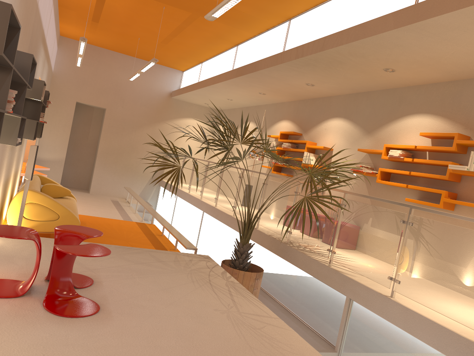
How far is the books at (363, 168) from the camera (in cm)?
648.5
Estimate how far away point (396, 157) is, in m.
5.809
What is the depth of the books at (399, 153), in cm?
583.0
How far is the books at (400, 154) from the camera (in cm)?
582.6
